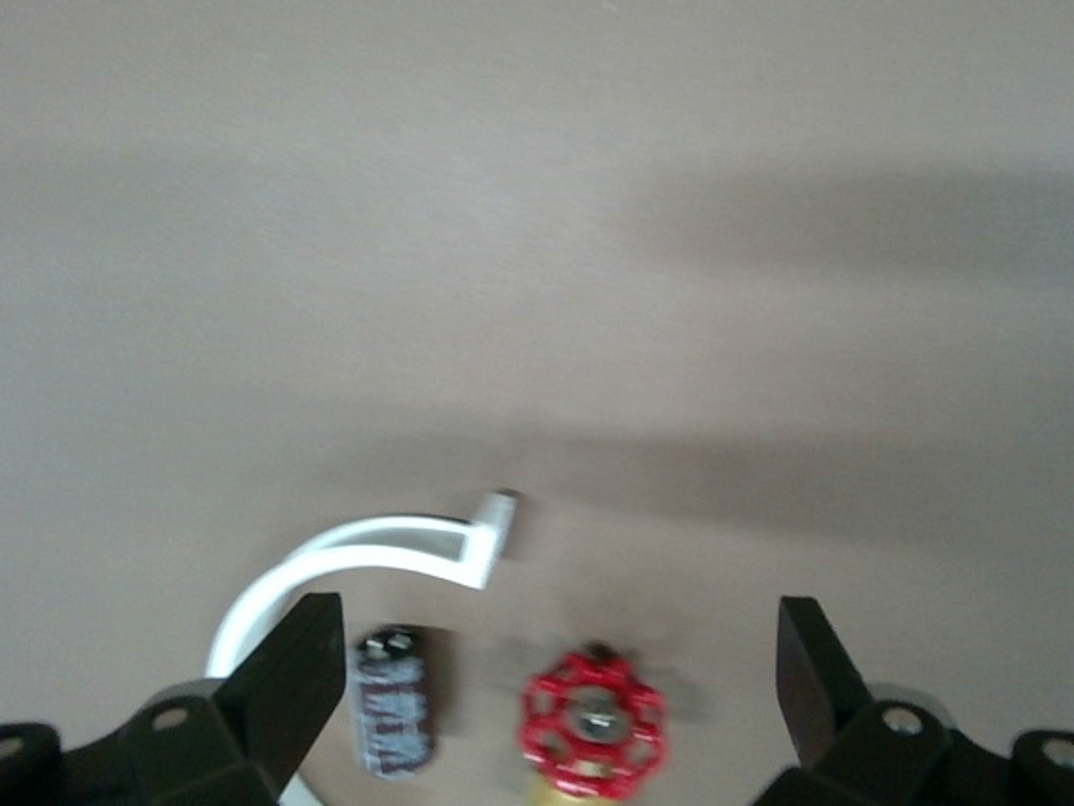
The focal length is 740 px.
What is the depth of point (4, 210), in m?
0.28
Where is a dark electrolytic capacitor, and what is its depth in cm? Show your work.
Location: (390, 704)
Endpoints: (353, 704), (431, 700)
Apparent span = √((431 − 353)² + (704 − 700)²) = 78 px
Real span ≈ 2.8 cm
Depth = focal length × real span / apparent span = 740 × 2.8 / 78 = 26.6 cm
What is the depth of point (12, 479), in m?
0.30
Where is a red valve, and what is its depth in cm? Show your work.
Location: (594, 719)
Endpoints: (517, 725), (666, 725)
Apparent span = 666 − 517 = 149 px
Real span ≈ 5.2 cm
Depth = focal length × real span / apparent span = 740 × 5.2 / 149 = 25.8 cm
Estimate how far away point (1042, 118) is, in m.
0.22
